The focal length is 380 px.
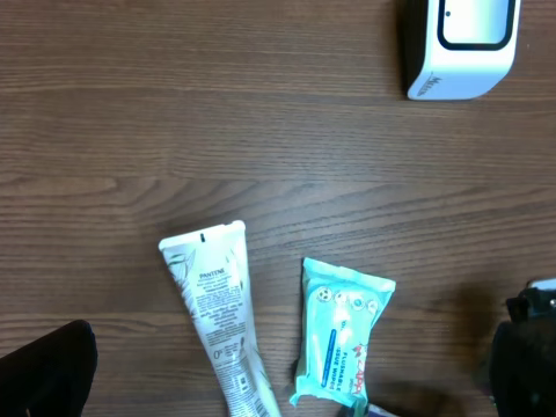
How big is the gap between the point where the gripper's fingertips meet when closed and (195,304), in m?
0.233

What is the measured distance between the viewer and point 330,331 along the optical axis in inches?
11.76

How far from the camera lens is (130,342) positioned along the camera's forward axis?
1.116 feet

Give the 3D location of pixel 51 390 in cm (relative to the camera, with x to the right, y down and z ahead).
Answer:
(-4.9, 4.0, 8.2)

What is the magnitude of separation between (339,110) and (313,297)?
0.191 m

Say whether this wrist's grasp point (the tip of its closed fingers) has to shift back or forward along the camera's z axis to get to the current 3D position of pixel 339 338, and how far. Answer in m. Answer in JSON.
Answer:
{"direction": "forward", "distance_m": 0.201}

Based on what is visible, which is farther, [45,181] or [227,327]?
[45,181]

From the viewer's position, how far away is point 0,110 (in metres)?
0.353

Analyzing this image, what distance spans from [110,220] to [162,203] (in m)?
0.049

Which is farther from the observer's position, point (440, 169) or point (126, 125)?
point (440, 169)

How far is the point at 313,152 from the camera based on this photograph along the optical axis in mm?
377

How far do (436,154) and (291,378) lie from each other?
267mm

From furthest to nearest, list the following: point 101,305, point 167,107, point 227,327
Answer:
1. point 167,107
2. point 101,305
3. point 227,327

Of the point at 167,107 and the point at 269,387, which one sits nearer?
the point at 269,387

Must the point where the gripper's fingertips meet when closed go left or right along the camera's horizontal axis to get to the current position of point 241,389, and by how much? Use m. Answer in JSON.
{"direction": "left", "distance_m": 0.032}

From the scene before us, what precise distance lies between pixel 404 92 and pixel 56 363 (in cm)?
39.4

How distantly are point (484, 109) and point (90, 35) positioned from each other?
413mm

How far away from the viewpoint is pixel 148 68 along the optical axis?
14.60 inches

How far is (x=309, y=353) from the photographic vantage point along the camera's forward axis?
0.992 ft

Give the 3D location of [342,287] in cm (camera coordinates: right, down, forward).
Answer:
(5.7, 7.0, 33.1)

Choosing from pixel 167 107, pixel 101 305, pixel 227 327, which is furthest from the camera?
pixel 167 107

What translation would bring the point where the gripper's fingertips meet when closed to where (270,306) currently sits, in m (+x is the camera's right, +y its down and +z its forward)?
(-0.008, 0.058, 0.261)

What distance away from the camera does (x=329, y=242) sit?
1.207 ft

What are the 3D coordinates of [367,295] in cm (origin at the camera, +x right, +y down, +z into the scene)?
(7.6, 7.3, 31.4)

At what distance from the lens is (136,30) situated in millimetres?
374

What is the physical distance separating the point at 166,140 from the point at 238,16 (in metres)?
0.149

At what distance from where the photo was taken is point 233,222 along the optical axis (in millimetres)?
352
